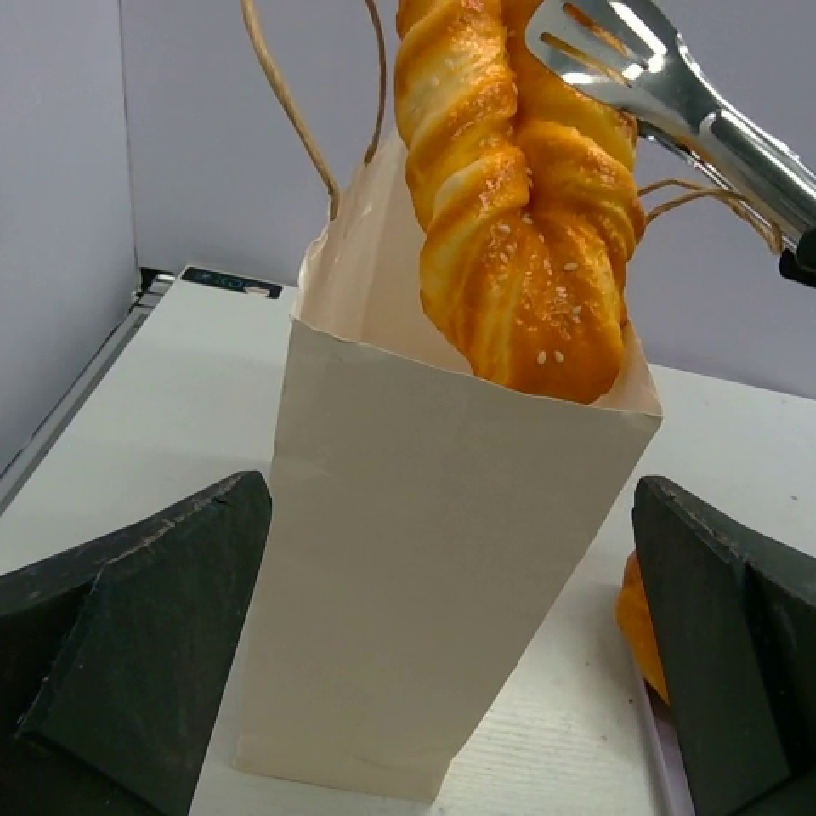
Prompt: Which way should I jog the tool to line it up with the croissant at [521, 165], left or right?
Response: right

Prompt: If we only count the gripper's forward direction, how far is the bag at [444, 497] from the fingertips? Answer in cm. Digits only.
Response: 4.3

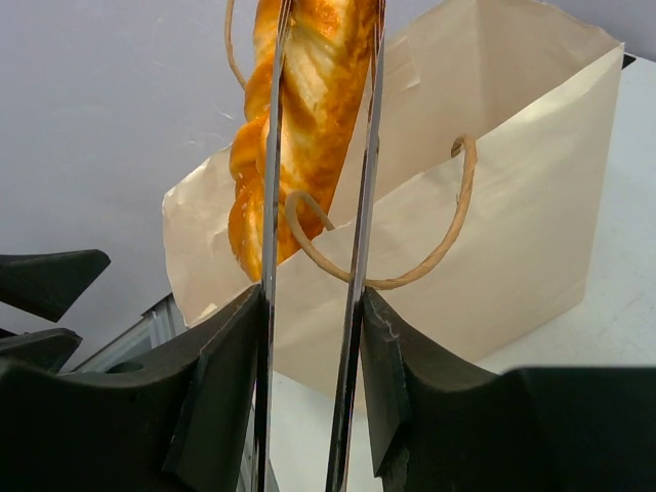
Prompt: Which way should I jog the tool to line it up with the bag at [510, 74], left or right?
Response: right

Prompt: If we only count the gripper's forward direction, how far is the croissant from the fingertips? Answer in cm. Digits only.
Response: 9.2

